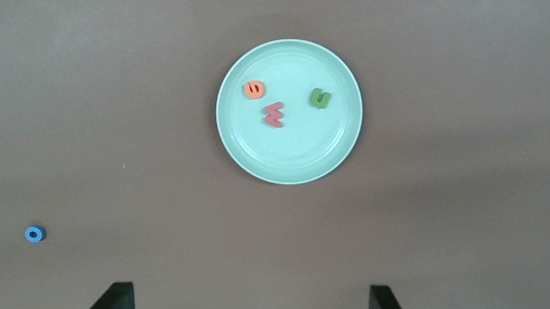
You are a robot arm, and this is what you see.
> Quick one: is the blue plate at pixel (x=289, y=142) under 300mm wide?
Yep
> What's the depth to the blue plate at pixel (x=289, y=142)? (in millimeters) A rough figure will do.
About 572mm
